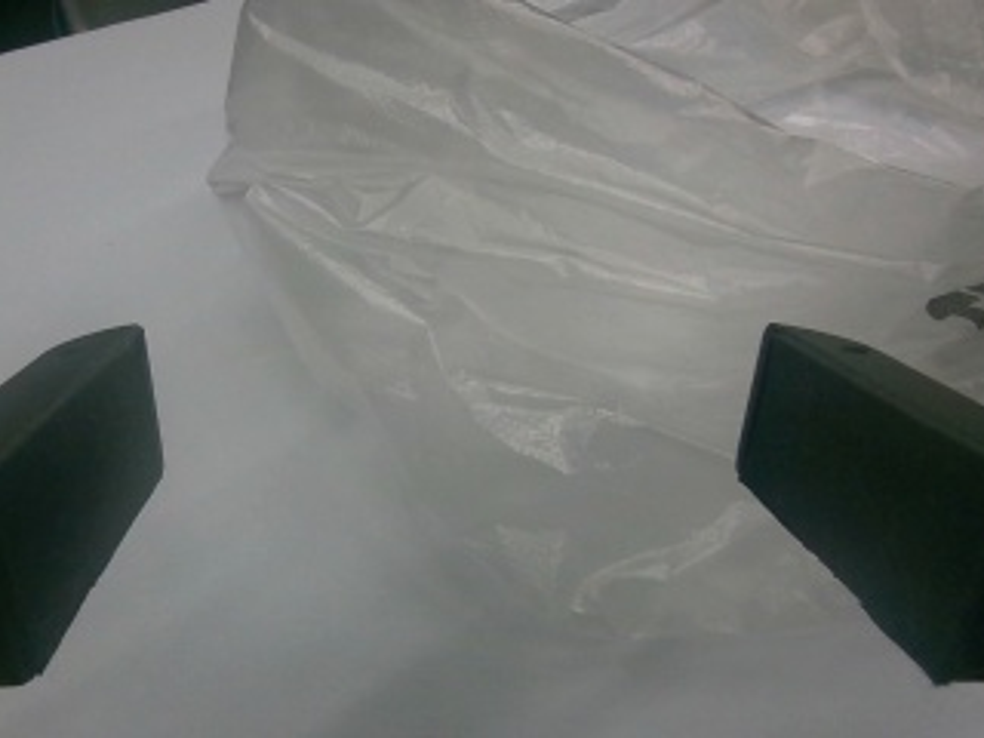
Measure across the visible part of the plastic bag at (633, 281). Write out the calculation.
True size ≈ 10.4 cm
Edges: (633, 53), (633, 634)
Size in the image = 634 - 53 = 581 px
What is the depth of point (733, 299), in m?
0.130
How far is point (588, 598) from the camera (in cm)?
12.0
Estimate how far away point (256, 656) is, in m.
0.137
